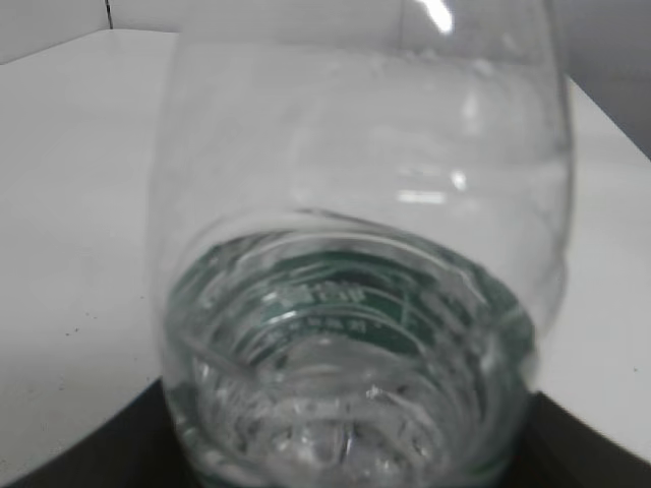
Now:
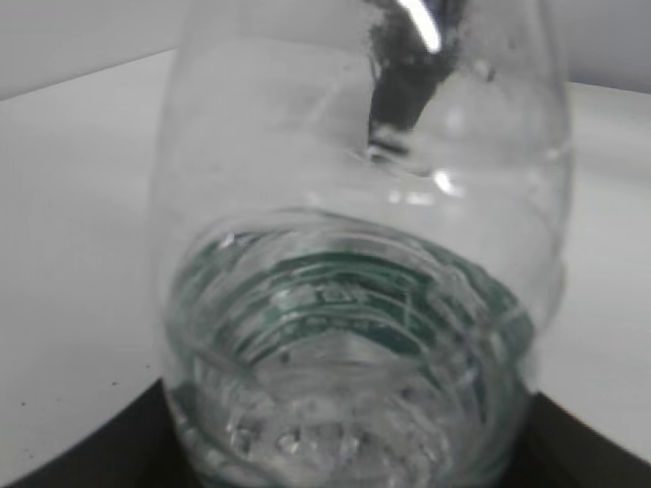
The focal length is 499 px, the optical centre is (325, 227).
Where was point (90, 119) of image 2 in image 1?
out of view
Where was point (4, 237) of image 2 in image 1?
out of view
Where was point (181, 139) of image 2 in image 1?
[46, 147]
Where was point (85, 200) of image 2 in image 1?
out of view
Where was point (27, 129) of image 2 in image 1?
out of view
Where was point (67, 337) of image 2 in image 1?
out of view
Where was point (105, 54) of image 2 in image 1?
out of view
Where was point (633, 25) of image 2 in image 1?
out of view
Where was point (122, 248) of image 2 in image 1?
out of view
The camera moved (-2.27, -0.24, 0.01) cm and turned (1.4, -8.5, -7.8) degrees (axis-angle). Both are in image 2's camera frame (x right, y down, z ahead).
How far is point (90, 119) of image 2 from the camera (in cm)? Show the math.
Match in image 1: out of view, so can't triangulate
Estimated depth ≈ 38.5 cm
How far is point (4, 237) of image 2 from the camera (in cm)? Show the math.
Match in image 1: out of view, so can't triangulate
Estimated depth ≈ 25.1 cm
